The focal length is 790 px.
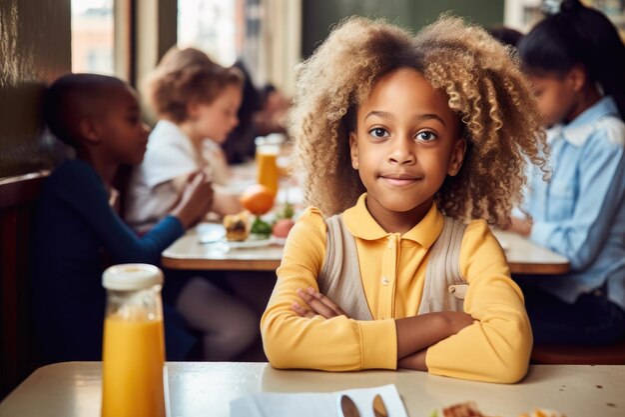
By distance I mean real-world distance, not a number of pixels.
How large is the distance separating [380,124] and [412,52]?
176 millimetres

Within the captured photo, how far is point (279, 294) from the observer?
53.9 inches

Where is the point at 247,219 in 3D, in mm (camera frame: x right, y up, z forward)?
(-200, -34, 2402)

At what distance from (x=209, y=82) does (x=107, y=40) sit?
29.1 inches

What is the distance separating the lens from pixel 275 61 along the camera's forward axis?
26.5 feet

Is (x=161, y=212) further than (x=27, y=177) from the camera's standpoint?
Yes

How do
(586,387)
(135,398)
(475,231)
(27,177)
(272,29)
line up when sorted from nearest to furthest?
(135,398), (586,387), (475,231), (27,177), (272,29)

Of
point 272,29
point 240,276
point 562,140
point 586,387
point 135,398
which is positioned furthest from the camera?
point 272,29

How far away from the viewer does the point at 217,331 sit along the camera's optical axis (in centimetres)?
264

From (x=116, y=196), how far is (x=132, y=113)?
51 cm

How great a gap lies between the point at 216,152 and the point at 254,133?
5.22ft

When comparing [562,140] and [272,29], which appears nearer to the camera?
[562,140]

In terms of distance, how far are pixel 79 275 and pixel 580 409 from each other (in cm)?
146

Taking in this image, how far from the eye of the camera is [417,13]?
8211mm

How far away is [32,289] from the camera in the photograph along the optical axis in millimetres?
2039

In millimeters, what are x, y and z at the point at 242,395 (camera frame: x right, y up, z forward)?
(-100, -265, 1116)

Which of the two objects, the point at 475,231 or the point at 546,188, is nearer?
the point at 475,231

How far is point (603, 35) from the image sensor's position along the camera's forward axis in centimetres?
261

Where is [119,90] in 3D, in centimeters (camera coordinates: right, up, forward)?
(-59, 36, 241)

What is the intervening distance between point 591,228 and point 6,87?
167 centimetres

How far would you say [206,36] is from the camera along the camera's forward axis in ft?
19.1

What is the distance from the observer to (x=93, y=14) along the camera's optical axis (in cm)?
348

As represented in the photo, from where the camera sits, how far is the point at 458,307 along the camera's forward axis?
1.46m
